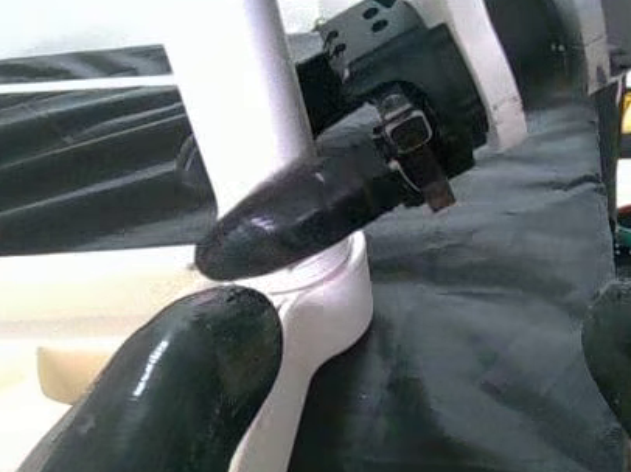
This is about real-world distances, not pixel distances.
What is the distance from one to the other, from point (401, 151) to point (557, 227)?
12.4 centimetres

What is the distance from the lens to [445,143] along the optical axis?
19.5cm

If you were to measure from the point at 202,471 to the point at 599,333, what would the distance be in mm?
62

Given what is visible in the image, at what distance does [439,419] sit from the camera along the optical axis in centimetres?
20.2

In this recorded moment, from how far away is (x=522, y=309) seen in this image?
23.6 cm

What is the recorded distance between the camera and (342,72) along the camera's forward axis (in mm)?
202

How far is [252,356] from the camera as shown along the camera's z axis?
0.301ft

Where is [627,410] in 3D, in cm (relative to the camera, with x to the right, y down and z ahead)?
(4.3, 2.4, 8.3)

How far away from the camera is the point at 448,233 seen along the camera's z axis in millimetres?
292

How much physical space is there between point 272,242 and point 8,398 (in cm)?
9.4

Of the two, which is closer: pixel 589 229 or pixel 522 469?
pixel 522 469

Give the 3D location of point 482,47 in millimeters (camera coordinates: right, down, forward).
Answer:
(48, -54, 181)

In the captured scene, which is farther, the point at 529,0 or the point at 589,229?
the point at 589,229

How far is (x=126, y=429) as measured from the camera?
6.4 centimetres

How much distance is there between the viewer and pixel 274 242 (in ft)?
0.641

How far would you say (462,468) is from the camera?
0.185m

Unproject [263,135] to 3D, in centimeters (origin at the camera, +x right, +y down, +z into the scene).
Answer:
(-1.6, -3.1, 20.6)

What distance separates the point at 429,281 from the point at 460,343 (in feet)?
0.140

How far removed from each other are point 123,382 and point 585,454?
0.514 feet

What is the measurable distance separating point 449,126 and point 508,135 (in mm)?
18
